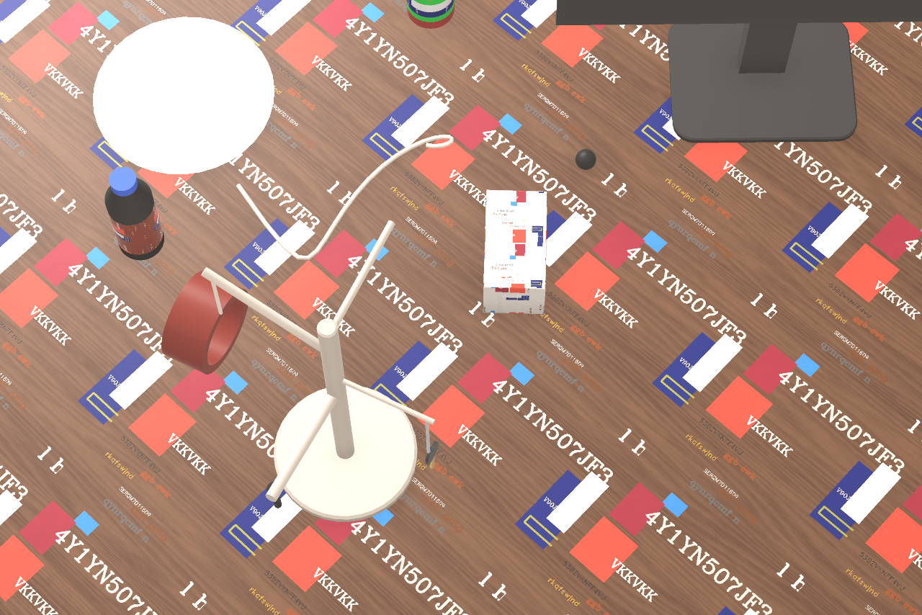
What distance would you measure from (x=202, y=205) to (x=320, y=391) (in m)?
0.283

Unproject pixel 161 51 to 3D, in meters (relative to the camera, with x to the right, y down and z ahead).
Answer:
(-0.363, -0.310, 2.599)

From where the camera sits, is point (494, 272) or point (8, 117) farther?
point (8, 117)

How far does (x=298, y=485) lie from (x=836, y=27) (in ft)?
2.847

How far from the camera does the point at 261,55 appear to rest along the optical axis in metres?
2.586

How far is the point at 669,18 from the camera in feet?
8.033

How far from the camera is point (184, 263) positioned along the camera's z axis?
2.489m

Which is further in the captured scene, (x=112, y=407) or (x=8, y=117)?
(x=8, y=117)

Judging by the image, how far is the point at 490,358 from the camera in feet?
7.996

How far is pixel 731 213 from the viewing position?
98.94 inches

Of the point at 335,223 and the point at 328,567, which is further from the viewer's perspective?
the point at 335,223

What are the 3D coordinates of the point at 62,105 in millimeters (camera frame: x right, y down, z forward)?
(-479, -243, 2577)

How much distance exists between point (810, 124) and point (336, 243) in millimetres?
582

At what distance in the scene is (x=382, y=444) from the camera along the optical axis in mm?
2379

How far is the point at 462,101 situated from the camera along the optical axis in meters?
2.577

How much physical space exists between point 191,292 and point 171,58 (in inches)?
19.91

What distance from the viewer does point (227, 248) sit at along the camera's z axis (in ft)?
8.190

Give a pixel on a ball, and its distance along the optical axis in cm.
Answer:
(585, 159), 251.7 cm
